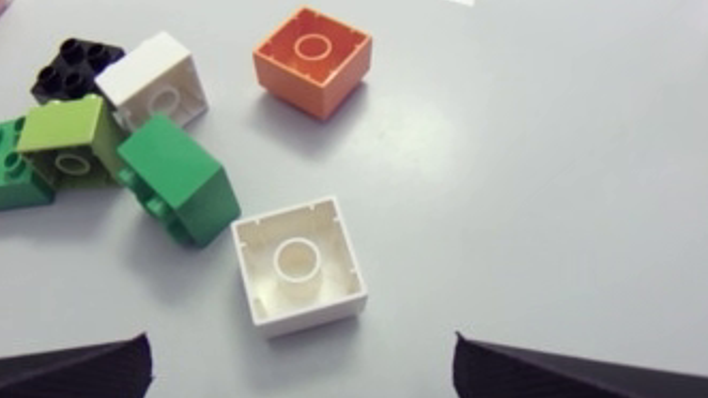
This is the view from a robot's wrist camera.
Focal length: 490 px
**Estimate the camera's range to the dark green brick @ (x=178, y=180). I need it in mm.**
136 mm.

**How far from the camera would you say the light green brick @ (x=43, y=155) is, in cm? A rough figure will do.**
16 cm.

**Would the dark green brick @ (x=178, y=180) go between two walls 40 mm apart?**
Yes.

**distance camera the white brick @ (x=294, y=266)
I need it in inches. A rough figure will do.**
6 in.

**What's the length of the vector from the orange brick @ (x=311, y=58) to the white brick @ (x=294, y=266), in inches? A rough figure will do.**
3 in.

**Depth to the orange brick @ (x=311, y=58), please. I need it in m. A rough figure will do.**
0.16 m.

